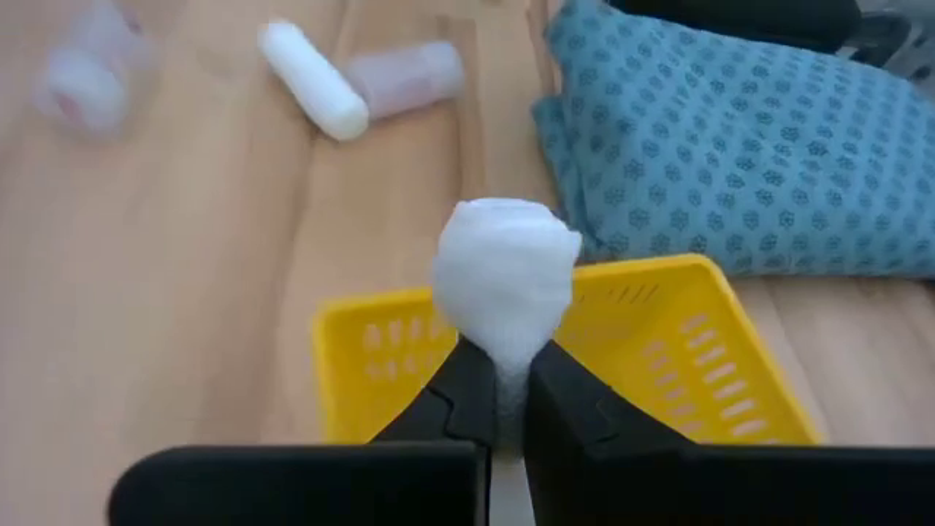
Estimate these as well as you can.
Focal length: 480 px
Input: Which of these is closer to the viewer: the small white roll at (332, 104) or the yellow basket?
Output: the yellow basket
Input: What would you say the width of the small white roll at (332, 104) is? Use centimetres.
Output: about 2.5 centimeters
